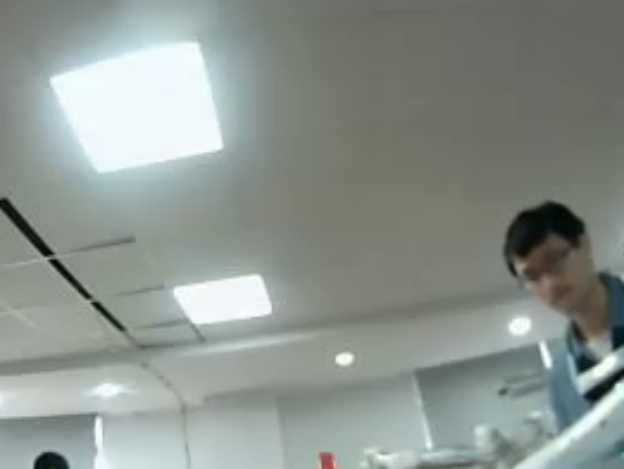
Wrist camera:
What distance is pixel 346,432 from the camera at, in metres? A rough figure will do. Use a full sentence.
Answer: From the lens, pixel 346,432 is about 4.8 meters away.
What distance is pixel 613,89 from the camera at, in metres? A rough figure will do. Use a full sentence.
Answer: From the lens, pixel 613,89 is about 2.1 meters away.
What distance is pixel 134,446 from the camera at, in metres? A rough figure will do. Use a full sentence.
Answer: From the lens, pixel 134,446 is about 4.9 meters away.
